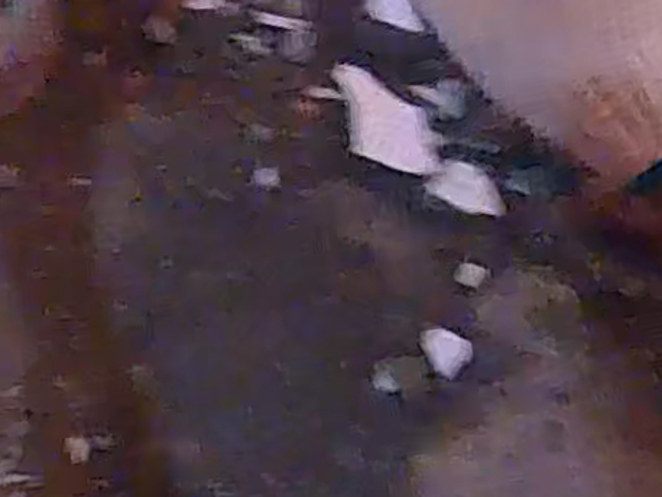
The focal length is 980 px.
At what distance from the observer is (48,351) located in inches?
22.68

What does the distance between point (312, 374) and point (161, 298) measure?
0.331ft

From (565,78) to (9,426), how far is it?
0.389 metres

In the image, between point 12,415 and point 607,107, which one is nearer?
point 607,107

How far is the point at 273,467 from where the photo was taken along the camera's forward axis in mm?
585

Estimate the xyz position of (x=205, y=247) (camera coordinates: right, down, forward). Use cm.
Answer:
(-7.5, 0.0, 58.7)

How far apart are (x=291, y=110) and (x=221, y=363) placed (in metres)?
0.156

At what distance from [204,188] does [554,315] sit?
21.4cm

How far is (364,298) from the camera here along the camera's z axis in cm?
58.1

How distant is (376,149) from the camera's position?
1.870ft

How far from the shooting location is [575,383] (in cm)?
57.4

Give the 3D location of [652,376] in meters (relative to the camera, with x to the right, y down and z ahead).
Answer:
(0.179, 0.070, 0.575)

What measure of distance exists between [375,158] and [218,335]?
14.1 centimetres

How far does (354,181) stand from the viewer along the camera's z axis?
0.576 m

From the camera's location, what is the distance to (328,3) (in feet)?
1.909

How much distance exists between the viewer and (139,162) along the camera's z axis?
58.2cm

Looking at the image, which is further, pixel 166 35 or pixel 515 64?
pixel 166 35

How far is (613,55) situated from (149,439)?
0.360 meters

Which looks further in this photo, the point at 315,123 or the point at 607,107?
the point at 315,123

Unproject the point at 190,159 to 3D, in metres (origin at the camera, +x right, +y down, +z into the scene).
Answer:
(-0.085, -0.053, 0.582)

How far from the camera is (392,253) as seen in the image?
57.6 cm
